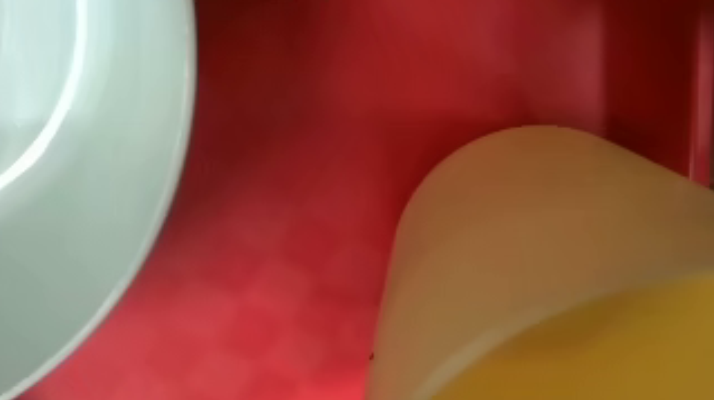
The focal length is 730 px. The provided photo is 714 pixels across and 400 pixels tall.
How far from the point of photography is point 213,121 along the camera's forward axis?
143 mm

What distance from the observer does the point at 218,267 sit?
0.508 ft

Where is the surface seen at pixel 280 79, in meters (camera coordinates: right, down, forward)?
(-0.015, -0.024, 0.143)

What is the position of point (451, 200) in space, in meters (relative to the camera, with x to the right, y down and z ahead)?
(0.016, 0.000, 0.123)

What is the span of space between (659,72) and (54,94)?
0.123 m

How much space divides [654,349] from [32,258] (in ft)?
0.377

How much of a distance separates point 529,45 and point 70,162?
9.5cm

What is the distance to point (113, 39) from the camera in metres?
0.128

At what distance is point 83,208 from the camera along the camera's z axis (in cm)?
13.0

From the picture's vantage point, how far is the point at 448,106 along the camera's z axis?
153 mm

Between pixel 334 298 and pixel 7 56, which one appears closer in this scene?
pixel 7 56

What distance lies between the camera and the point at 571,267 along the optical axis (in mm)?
76

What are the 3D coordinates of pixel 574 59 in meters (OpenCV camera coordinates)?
(0.047, -0.031, 0.156)

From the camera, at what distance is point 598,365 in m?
0.142

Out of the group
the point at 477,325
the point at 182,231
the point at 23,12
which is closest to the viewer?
the point at 477,325

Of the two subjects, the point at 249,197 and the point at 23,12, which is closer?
the point at 23,12

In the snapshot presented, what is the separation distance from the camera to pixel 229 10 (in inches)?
5.33

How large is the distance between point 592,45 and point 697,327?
2.48 inches

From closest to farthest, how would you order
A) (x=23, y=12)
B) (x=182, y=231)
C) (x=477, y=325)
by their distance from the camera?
(x=477, y=325)
(x=23, y=12)
(x=182, y=231)

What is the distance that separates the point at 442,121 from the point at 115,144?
0.217 feet

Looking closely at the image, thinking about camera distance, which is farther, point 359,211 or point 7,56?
point 359,211

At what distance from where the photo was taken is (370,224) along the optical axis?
160 millimetres

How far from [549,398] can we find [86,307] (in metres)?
0.087
